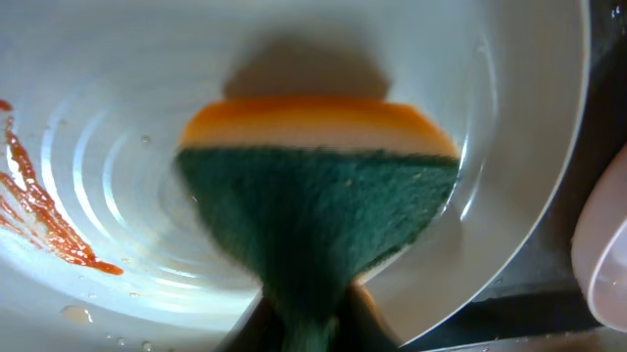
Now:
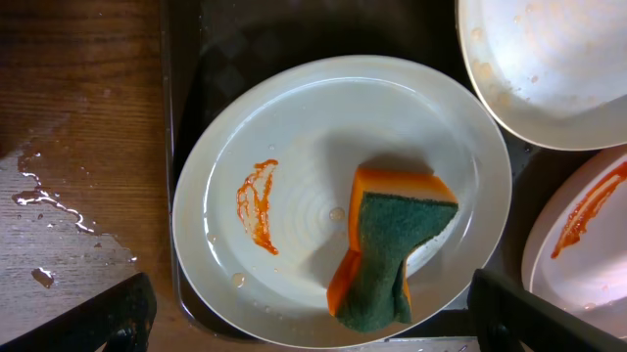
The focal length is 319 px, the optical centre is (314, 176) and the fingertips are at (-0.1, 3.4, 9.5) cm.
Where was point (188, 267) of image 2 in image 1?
out of view
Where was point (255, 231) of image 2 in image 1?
[53, 244]
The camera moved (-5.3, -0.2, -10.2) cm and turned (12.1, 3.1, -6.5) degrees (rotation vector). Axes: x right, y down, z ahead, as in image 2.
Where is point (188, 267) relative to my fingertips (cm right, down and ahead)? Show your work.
Match in image 1: out of view, so can't triangulate
Depth ≈ 17.3 cm
Right of the camera = (x - centre x) · depth / focal length = (188 - 314) · 17.3 / 319 = -6.8 cm
Down from the camera = (y - centre y) · depth / focal length = (267 - 176) · 17.3 / 319 = 4.9 cm
Offset = (right, down, depth) - fingertips = (-6.8, 4.9, 17.3) - (-0.1, 3.4, 9.5) = (-6.7, 1.5, 7.8) cm
Would the fingertips close on that exact spot? no
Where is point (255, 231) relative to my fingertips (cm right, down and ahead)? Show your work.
Match in image 1: (53, 244)
Lens distortion: small
Corrected for the turn = (53, 244) rotated by (-12.1, -3.1, 6.5) degrees = (-6, 289)
Parallax in x = -6 - 255 = -261 px
Pixels from centre = -6 - 314 = -320 px
Depth = (focal length · move right - pixels from centre · move ahead) / parallax = (319 · (-5.3) - (-320) · (-10.2)) / (-261) = (-1690.7 - 3264) / (-261) = -4954.7 / (-261) = 19.0 cm
Right of the camera = (x - centre x) · depth / focal length = (255 - 314) · 19.0 / 319 = -3.5 cm
Down from the camera = (y - centre y) · depth / focal length = (231 - 176) · 19.0 / 319 = 3.3 cm
Offset = (right, down, depth) - fingertips = (-3.5, 3.3, 19.0) - (-0.1, 3.4, 9.5) = (-3.4, -0.1, 9.5) cm
Would the fingertips close on that exact spot? no
